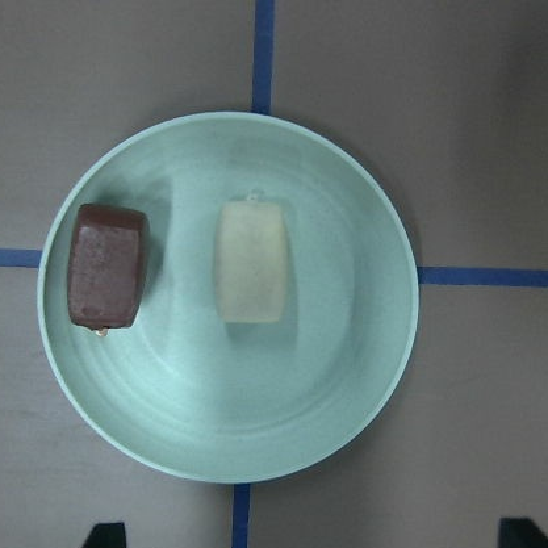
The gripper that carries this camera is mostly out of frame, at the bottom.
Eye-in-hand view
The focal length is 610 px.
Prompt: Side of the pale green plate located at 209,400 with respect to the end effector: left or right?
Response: Left.

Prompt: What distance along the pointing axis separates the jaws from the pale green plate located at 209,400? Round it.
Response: 19 cm.

